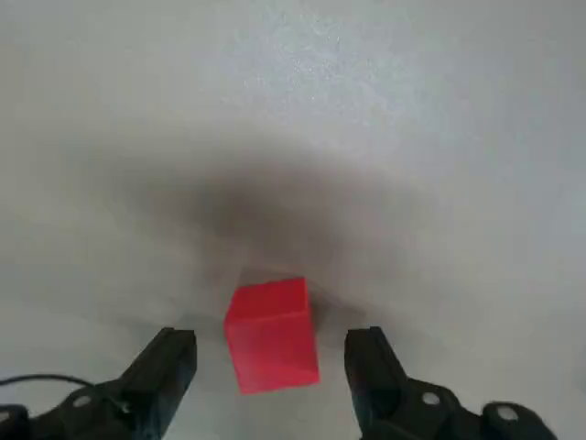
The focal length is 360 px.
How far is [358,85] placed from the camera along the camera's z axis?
0.149 metres

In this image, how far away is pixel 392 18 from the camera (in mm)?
142

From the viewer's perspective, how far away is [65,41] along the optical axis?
0.470 feet

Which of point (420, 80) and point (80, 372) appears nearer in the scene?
point (420, 80)

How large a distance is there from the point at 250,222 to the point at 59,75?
0.100 m

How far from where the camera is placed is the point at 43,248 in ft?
0.545

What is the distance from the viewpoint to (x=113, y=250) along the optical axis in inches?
6.57

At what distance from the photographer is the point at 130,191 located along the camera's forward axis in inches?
6.28

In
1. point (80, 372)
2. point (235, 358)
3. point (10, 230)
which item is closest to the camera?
point (235, 358)

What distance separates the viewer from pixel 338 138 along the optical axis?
154 mm

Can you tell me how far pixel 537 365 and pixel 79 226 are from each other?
24.1 centimetres

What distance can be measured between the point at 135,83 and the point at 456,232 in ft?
0.515

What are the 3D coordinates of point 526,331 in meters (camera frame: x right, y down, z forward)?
(0.119, 0.055, 0.181)

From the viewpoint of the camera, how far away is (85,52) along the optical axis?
5.68 inches

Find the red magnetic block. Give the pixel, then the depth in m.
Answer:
(272, 335), 0.140 m

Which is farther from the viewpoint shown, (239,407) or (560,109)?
(239,407)

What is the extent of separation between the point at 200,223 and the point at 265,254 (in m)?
0.033

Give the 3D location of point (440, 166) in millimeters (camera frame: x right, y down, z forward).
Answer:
(65, -26, 158)
